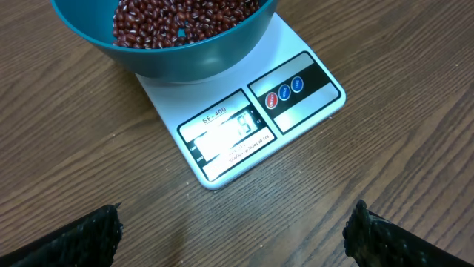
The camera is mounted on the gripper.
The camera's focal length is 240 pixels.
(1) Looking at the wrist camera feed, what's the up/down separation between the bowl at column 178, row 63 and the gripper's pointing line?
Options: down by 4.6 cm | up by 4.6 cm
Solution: up by 4.6 cm
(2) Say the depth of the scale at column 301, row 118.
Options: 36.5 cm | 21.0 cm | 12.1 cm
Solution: 21.0 cm
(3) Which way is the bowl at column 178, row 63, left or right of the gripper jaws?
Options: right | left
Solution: left
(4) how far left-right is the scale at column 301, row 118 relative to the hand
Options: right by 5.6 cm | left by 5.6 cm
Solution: right by 5.6 cm
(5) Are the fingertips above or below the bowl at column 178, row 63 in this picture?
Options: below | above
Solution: below
